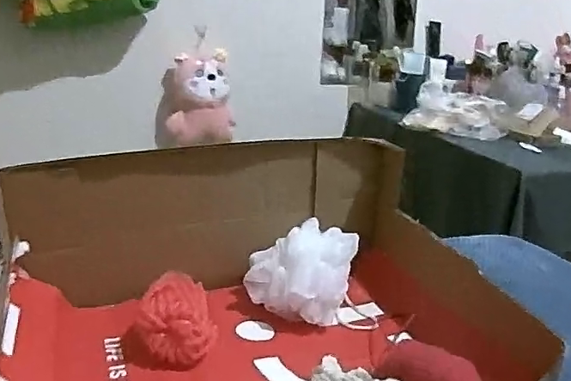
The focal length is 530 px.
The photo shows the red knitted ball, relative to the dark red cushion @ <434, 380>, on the left.
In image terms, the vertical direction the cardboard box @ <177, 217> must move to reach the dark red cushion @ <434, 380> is down.
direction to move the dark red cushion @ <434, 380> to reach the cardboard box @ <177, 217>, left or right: left
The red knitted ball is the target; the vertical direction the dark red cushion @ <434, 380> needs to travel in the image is up.
